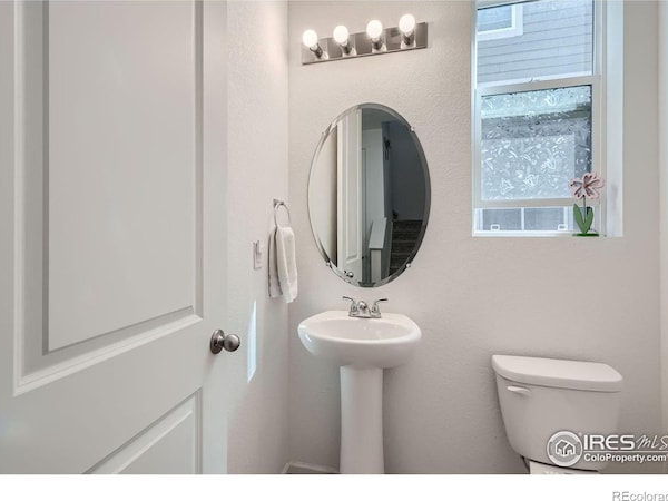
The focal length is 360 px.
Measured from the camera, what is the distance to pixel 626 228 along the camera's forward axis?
1413mm

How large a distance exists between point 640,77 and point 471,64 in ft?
2.04

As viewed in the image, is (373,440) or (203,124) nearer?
(203,124)

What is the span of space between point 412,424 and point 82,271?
153cm

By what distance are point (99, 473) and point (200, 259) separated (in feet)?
1.35

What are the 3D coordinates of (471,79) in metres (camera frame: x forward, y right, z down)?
(1.57, 0.60, -0.75)

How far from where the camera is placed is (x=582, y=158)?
1598 millimetres

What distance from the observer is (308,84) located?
5.71 ft

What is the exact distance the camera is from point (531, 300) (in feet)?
4.95

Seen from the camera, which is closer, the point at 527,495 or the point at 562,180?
the point at 527,495

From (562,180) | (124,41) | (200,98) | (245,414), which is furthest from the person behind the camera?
(562,180)

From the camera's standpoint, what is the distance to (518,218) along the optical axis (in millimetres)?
1666

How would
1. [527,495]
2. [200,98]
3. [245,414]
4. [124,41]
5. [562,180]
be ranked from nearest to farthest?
1. [527,495]
2. [124,41]
3. [200,98]
4. [245,414]
5. [562,180]

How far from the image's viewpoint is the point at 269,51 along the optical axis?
1.55 meters

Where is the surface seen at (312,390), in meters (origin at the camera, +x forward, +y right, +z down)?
(1.75, -0.11, 0.69)

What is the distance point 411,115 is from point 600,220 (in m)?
0.94

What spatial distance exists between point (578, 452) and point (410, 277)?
0.88 m

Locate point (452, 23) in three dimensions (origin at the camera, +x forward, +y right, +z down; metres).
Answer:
(1.58, 0.52, -1.00)

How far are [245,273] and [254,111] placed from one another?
2.09 feet

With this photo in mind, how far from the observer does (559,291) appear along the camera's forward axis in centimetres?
148

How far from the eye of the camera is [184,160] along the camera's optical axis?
0.74 m

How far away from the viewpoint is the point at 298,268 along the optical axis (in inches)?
69.6

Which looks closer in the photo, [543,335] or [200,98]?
[200,98]
